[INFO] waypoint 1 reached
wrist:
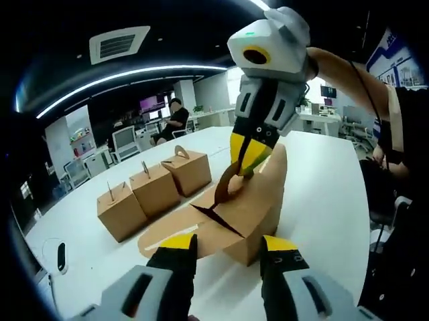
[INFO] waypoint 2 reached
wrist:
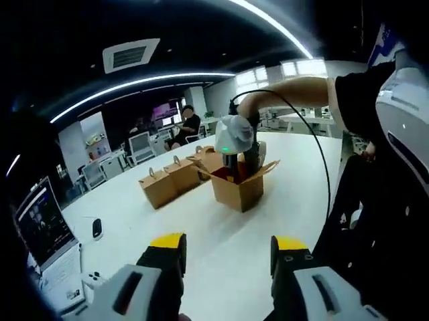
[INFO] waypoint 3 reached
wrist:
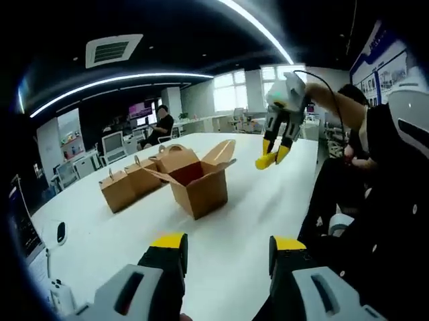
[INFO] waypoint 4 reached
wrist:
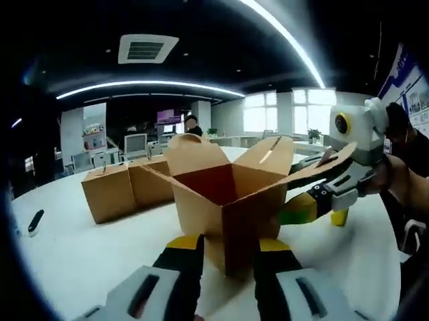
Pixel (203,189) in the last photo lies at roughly 18.5 cm from the camera.
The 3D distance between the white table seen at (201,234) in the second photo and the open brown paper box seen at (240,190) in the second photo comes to 13.0 cm.
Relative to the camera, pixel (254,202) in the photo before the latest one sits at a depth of 31.8 cm.
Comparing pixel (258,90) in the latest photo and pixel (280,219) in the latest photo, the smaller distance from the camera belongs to pixel (280,219) in the latest photo.
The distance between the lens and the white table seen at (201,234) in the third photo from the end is 28.7 cm.
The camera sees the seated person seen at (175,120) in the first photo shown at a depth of 228.7 cm.
